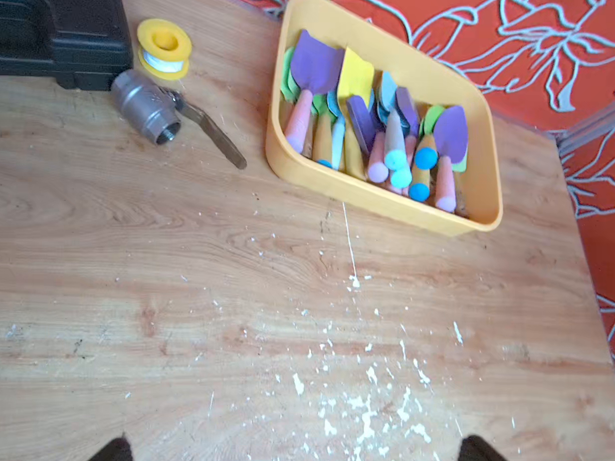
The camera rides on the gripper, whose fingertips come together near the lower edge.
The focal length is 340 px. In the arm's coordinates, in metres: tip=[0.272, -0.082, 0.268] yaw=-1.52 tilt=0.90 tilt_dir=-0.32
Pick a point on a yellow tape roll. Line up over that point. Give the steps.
Yellow tape roll: at (162, 38)
Where the gripper would land: (180, 413)
Gap right in the image: about -0.065 m
Gap up in the image: about 0.379 m
Image right, in the arm's axes = (cos(yaw), sin(yaw)) = (cos(-1.52), sin(-1.52)) = (0.051, -0.999)
Image up, in the arm's axes = (-sin(yaw), cos(yaw)) = (0.999, 0.051)
Move = gap right * image right + gap up * image up = -0.065 * (0.051, -0.999) + 0.379 * (0.999, 0.051) = (0.375, 0.084) m
Target = tip + move = (0.272, -0.082) + (0.375, 0.084) = (0.647, 0.002) m
Length of the move = sqrt(0.375^2 + 0.084^2) = 0.384 m
Lined up already (within 0.02 m)? 0.384 >= 0.02, so no
